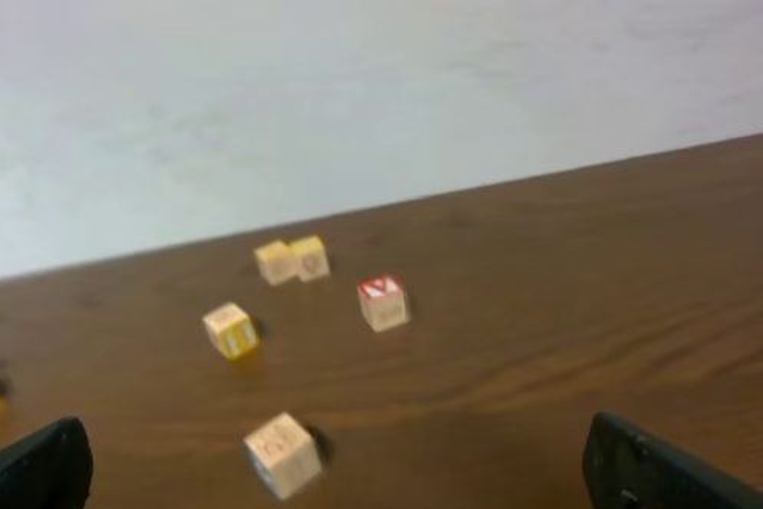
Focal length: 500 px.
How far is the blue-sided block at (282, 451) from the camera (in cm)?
28.4
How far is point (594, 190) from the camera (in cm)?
51.9
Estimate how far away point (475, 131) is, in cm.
55.9
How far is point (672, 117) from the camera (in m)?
0.548
